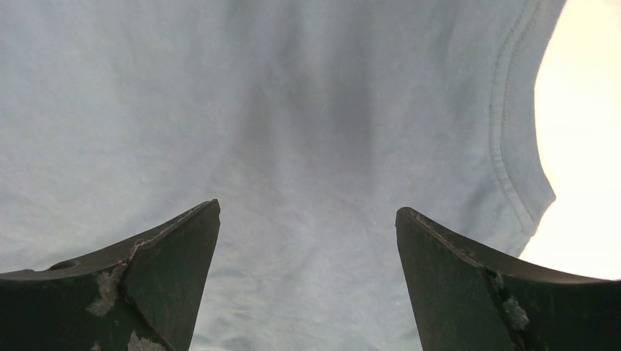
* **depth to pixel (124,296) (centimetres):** 7.5
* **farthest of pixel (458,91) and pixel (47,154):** pixel (47,154)
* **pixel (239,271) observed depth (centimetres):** 25.5
